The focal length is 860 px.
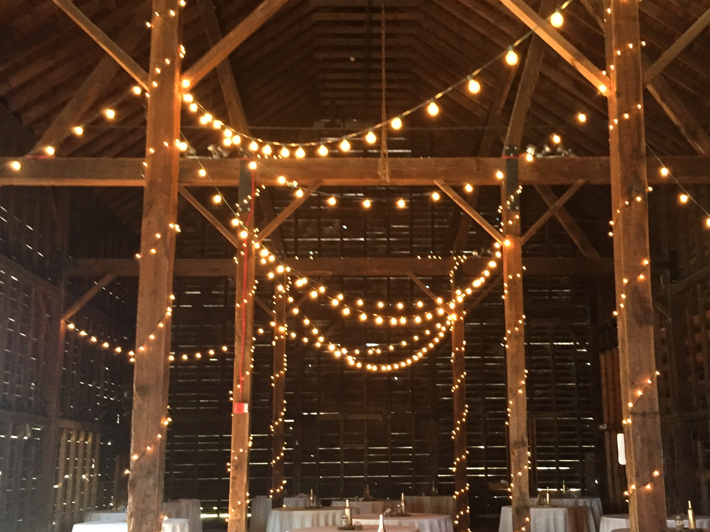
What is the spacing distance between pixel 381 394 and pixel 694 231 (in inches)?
249

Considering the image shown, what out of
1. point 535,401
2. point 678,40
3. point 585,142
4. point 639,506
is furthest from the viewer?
point 535,401

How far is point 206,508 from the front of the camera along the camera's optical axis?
15425 millimetres

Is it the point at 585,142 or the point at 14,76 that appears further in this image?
the point at 585,142

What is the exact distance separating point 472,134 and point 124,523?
898 centimetres

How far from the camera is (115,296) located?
15348 millimetres

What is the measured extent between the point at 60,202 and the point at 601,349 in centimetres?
934

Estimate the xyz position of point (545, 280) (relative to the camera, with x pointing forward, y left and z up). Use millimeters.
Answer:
(15874, -3537, -271)

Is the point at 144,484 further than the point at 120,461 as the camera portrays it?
No

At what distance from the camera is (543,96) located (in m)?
11.8

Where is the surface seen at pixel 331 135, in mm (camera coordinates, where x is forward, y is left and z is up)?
(15610, 414, 2354)

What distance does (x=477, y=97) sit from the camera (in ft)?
42.7

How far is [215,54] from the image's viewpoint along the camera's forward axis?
5.59 metres

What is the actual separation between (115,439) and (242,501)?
801 centimetres

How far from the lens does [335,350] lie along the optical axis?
564 inches

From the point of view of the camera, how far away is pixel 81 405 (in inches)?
542

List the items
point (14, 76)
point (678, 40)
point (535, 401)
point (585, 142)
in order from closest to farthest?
point (678, 40), point (14, 76), point (585, 142), point (535, 401)

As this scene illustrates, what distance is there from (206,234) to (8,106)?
5.51 meters

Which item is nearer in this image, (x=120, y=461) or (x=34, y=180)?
(x=34, y=180)

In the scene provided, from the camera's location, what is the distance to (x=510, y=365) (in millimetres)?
8630

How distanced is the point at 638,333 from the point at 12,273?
8.63m

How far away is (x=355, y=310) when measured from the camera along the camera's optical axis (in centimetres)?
1575

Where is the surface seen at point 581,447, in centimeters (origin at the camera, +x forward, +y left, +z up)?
(1535, -408, -327)
